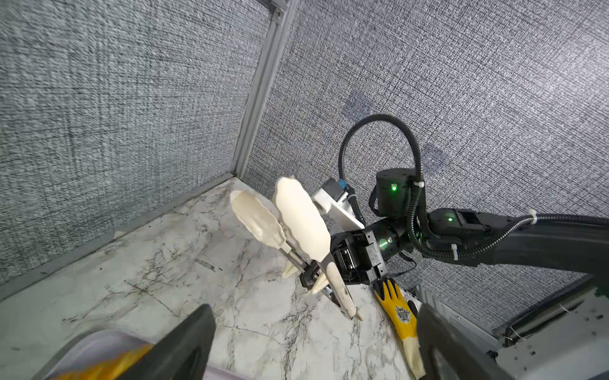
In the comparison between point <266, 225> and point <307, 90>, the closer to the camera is point <266, 225>.
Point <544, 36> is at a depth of 41.8cm.
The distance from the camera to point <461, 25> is 44.8cm.
